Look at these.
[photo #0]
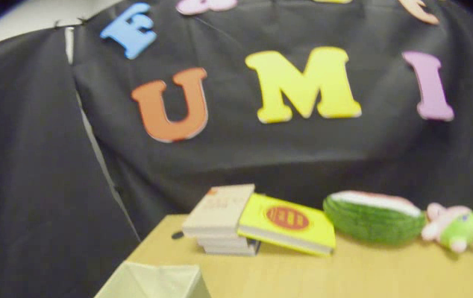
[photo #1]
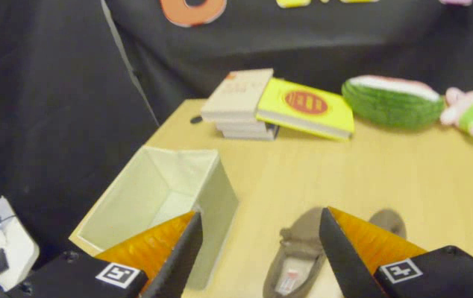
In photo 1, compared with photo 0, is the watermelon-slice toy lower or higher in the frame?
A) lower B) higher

B) higher

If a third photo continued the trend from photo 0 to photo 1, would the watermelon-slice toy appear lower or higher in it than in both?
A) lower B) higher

B) higher

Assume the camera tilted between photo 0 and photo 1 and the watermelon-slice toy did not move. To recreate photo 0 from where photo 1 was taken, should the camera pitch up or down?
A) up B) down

A) up

